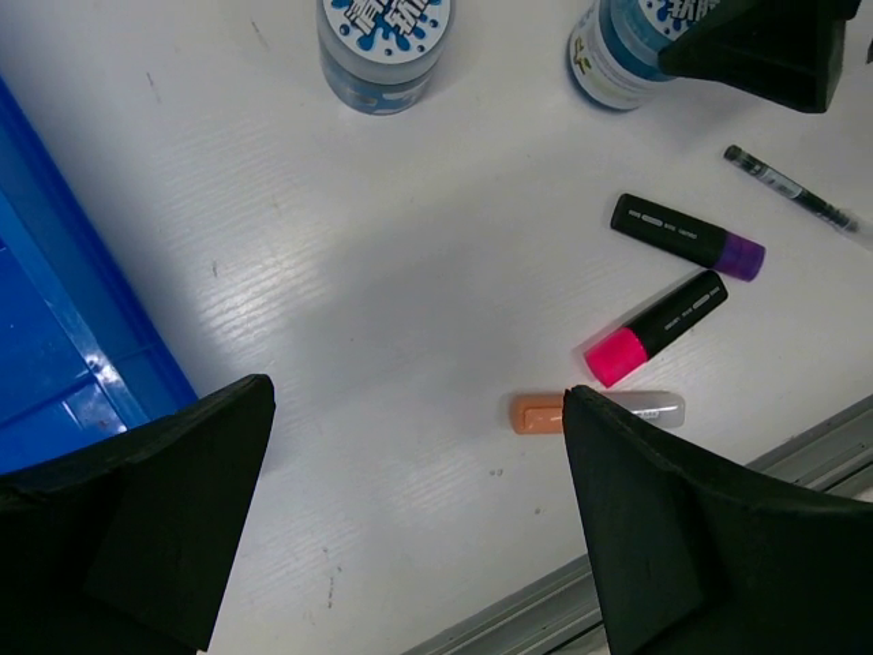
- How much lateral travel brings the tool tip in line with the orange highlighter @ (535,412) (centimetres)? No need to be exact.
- right 7 centimetres
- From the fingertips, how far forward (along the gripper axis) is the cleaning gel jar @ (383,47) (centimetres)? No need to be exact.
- 17 centimetres
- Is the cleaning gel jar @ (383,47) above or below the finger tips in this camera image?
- above
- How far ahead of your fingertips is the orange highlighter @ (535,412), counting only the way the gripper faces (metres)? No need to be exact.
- 0.09 metres
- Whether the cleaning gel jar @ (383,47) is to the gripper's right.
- no
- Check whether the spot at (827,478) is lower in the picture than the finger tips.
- yes
